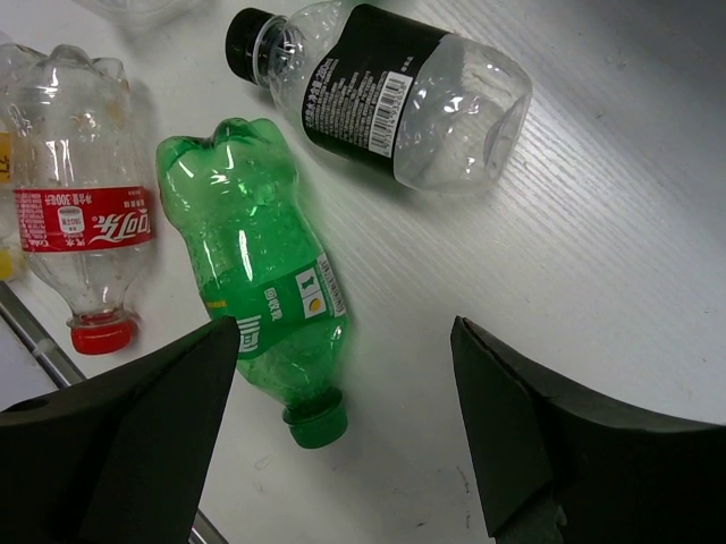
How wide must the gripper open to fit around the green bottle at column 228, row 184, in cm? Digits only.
6
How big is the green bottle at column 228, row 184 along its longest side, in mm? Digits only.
152
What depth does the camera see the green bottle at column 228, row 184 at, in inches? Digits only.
7
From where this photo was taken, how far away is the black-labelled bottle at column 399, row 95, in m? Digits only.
0.16
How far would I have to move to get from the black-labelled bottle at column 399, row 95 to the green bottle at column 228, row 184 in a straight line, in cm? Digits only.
8
